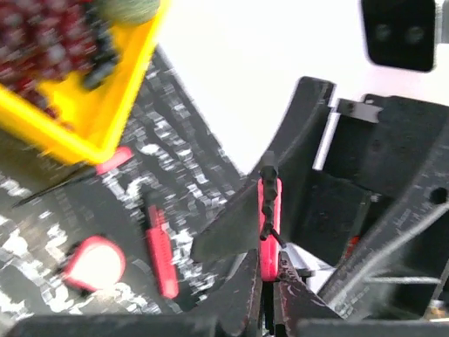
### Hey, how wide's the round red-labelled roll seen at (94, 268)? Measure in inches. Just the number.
2.4

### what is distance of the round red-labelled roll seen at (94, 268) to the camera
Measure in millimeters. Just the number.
393

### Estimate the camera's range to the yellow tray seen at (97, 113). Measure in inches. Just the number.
18.0

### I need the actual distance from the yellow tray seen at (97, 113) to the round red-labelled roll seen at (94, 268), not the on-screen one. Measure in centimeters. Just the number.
21.0

